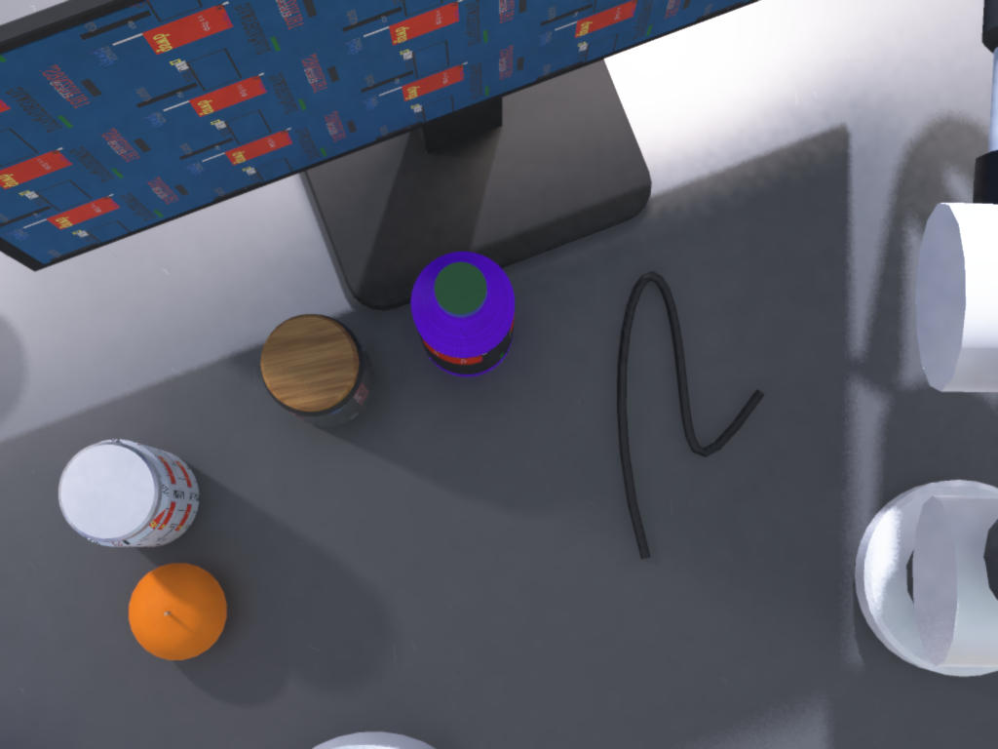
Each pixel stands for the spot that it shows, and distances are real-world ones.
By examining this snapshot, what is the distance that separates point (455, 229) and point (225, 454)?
217mm

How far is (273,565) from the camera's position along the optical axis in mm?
1091

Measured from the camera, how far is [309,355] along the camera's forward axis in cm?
99.5

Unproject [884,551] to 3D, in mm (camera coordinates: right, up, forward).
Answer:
(250, -115, 1057)

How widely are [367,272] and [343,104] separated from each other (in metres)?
0.220

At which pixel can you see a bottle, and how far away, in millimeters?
(464,313), 924 millimeters

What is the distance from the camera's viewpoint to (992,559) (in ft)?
2.859

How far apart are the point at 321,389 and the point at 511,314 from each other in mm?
125

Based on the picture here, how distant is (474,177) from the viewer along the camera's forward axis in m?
1.109

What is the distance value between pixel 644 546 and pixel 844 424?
159 mm

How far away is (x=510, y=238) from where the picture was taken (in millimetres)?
1105

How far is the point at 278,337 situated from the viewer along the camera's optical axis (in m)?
0.996

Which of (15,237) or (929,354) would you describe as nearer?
(929,354)

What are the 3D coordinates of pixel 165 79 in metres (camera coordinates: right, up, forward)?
(-0.155, 0.137, 0.756)

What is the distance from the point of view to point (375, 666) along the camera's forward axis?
1.084 metres

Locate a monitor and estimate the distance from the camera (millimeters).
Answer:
(318,93), 860 millimeters

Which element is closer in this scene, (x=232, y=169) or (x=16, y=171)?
(x=16, y=171)

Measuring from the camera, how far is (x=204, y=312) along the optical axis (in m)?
1.109

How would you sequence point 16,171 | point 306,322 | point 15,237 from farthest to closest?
point 306,322, point 15,237, point 16,171
